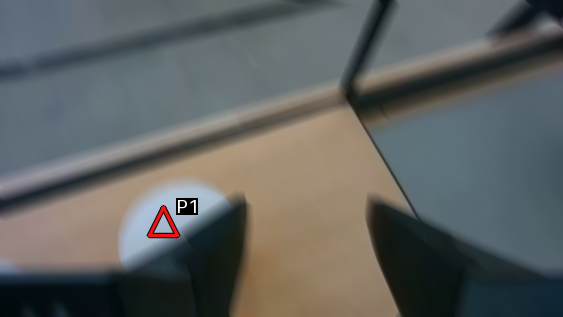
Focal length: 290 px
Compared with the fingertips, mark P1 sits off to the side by 2.4 inches to the left.
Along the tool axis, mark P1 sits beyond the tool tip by 0.2 inches.
